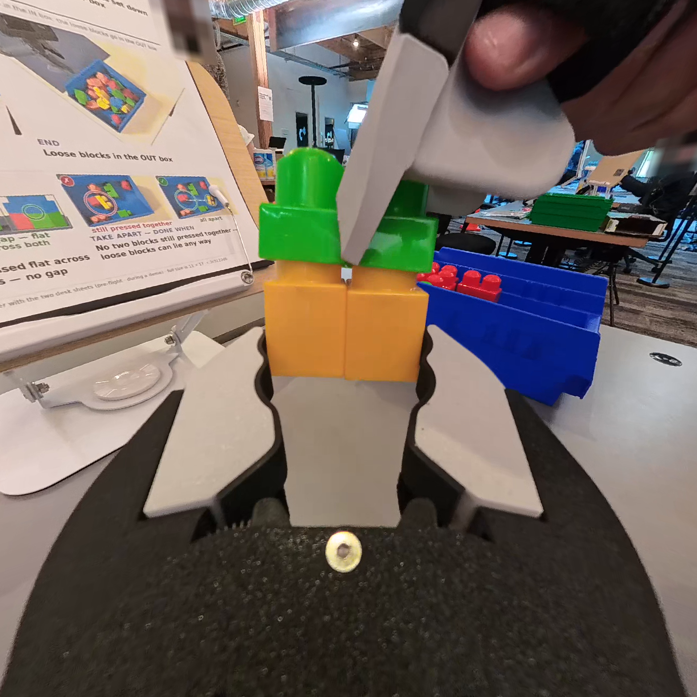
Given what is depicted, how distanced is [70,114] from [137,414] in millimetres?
250

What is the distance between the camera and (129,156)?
234 millimetres

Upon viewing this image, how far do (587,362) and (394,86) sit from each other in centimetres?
31.6

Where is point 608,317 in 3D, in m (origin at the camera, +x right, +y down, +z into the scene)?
(1.973, -0.235, 2.215)

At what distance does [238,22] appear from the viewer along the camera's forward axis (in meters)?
4.64

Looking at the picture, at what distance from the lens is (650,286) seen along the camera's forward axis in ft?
9.49

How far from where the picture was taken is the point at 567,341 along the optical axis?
11.26 inches

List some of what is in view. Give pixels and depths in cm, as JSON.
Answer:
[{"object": "blue bin", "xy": [528, 339], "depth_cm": 30.9}, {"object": "white stand", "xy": [75, 414], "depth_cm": 29.1}, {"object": "green two-stud block", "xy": [302, 233], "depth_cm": 10.4}, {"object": "instruction sheet", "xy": [94, 188], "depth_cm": 21.5}]

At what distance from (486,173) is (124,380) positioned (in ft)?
1.27

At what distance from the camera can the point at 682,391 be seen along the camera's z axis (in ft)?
1.20

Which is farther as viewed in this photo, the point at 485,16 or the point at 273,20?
the point at 273,20

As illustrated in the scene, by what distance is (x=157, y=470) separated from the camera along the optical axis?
66mm

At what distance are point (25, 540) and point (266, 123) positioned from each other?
6.19 meters

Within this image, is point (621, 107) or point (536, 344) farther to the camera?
point (536, 344)

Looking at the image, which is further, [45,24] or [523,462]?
[45,24]

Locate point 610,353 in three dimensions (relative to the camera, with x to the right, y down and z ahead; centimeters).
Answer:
(38.8, 0.8, 43.4)

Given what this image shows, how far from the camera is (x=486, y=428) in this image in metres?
0.08

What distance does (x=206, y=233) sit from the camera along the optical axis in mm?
268
